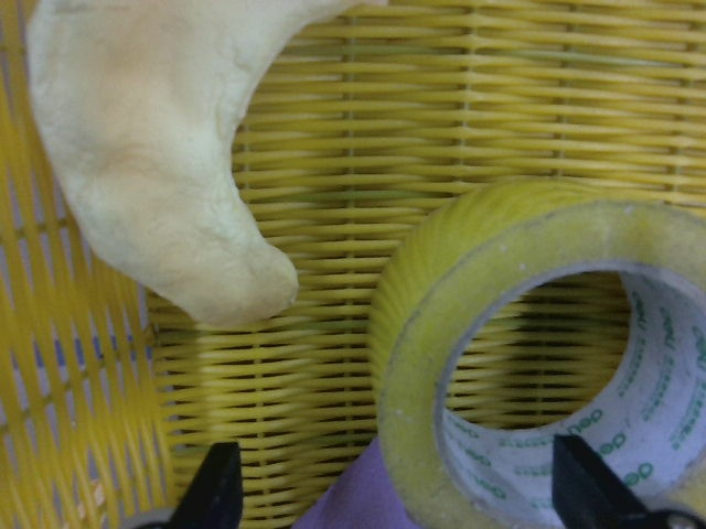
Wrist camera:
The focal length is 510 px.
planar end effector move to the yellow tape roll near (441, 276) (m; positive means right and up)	0.009, 0.059
